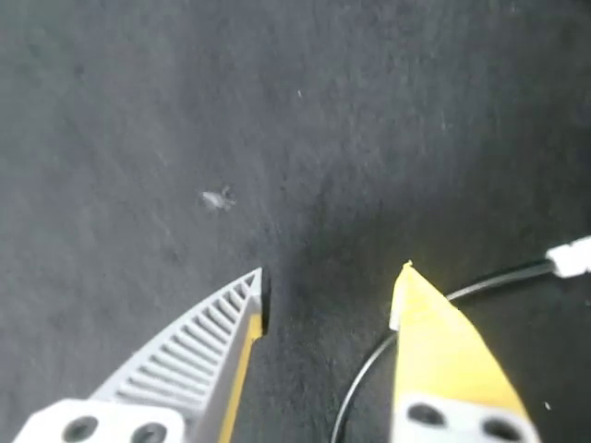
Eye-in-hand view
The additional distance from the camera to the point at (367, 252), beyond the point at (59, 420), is 3 inches.
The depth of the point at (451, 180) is 5 inches.
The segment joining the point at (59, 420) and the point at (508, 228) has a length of 5 inches.
